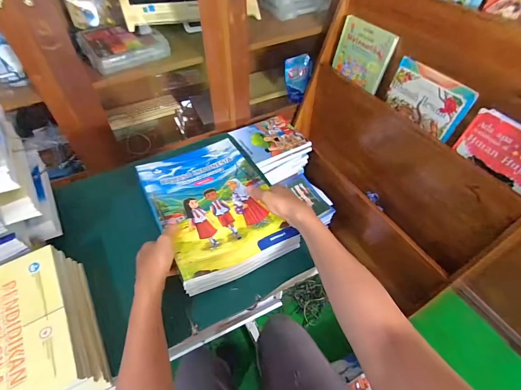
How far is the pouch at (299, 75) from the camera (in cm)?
126.7
